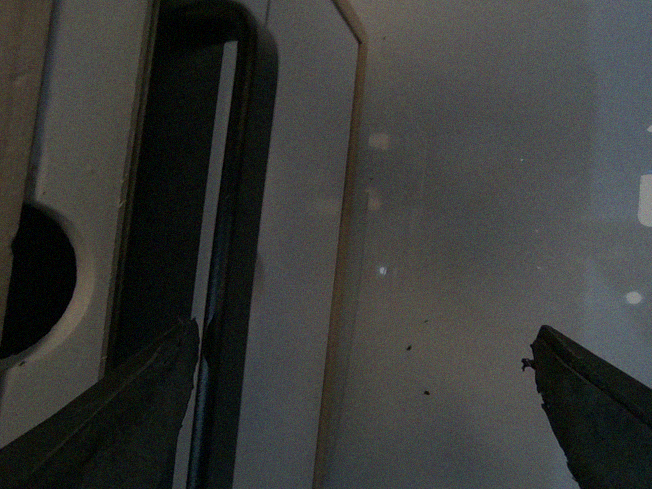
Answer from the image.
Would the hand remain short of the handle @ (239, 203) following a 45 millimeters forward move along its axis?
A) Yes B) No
B
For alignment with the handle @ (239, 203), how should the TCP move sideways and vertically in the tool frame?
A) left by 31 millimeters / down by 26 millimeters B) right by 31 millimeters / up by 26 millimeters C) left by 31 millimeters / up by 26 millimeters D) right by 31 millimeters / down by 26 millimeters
C
